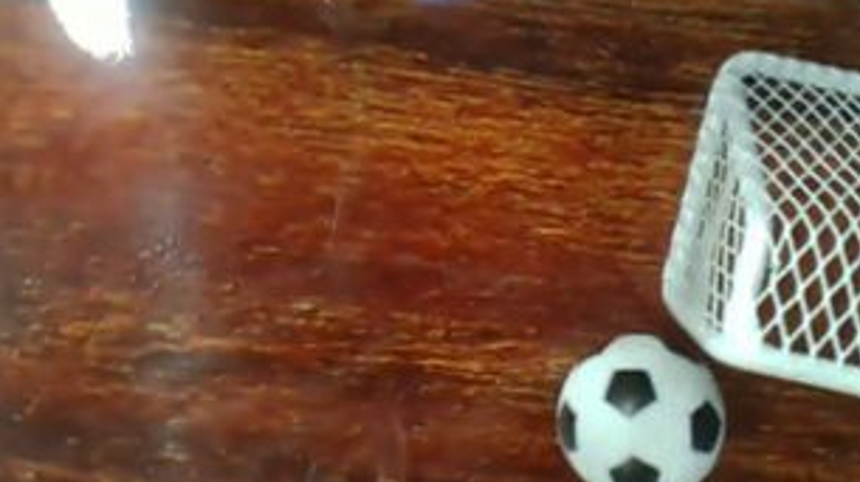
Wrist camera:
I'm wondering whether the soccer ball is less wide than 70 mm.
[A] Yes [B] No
[A] Yes

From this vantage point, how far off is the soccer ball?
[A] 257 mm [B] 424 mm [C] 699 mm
[A] 257 mm

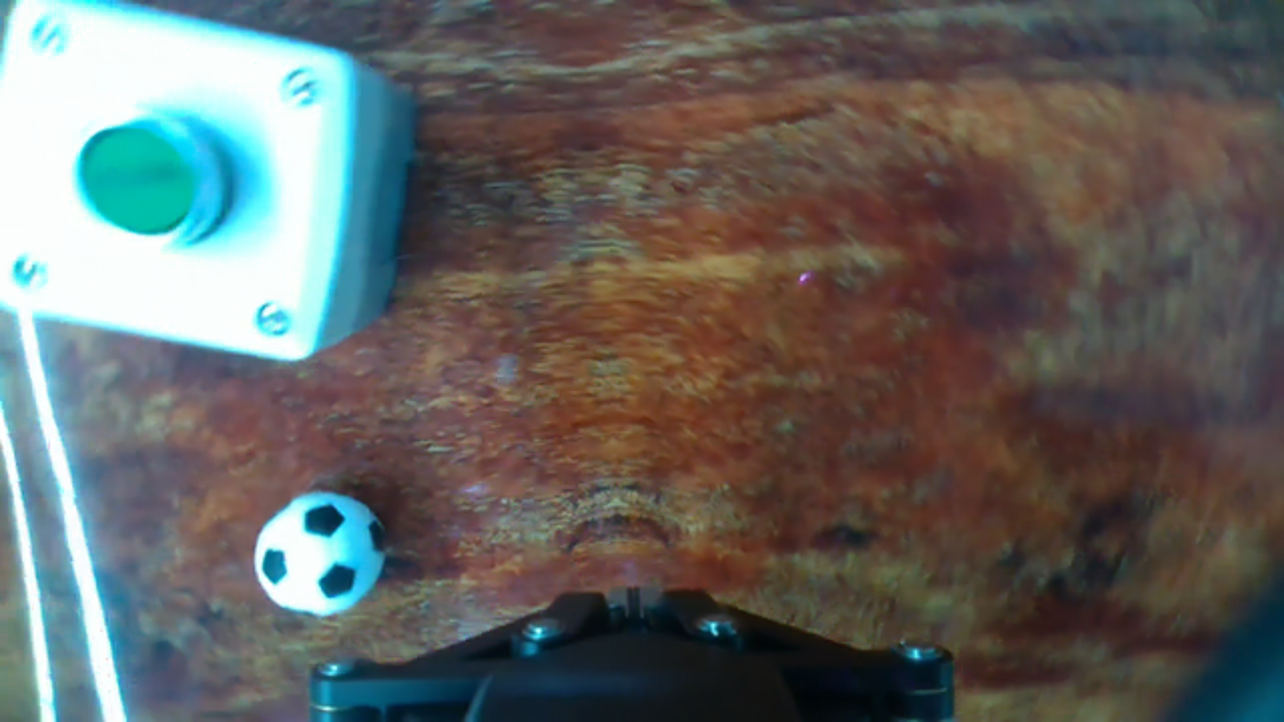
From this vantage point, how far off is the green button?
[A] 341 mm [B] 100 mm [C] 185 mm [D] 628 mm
[C] 185 mm

